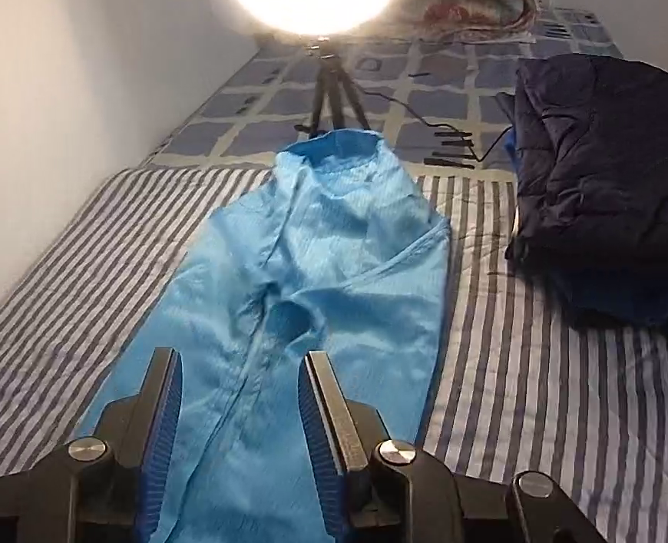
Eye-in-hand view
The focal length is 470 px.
So how much further back is the spot at (523, 24) than the spot at (401, 210), then? Tell me briefly.
The gap is 54.4 cm.
Distance of the spot at (475, 28) from camera < 80 cm?
No
Tell me the distance from the viewpoint to the spot at (476, 496). Tell me briefly.
Looks like 7.8 cm.
Is the spot at (34, 431) more than 90 cm from where the picture was taken?
No
Determine whether the spot at (57, 268) or the spot at (464, 51) is closer to the camera. Tell me briefly.
The nearer one is the spot at (57, 268).
how far away is the spot at (401, 210) from the spot at (57, 268)
Tell me briefly.
~46.5 cm
